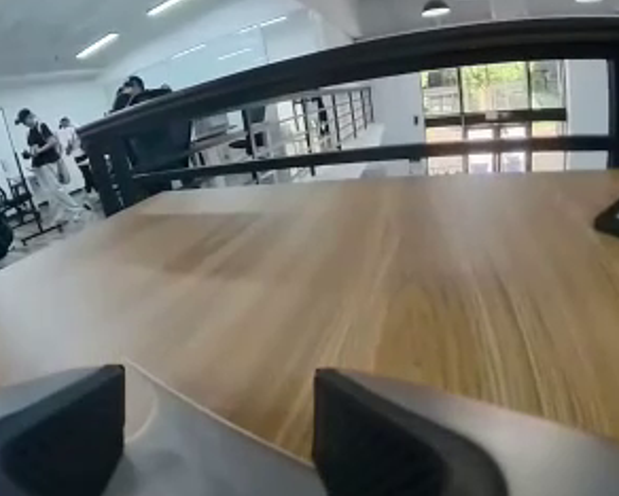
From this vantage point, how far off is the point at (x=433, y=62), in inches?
Close to 23.7 inches.
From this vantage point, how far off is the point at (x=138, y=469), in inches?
Close to 5.4 inches.
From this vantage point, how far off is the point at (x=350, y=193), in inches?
Close to 22.5 inches.
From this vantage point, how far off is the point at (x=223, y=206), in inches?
Close to 23.8 inches.
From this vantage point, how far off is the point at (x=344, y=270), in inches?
Close to 13.2 inches.
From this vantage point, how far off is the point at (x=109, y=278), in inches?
Close to 14.1 inches.
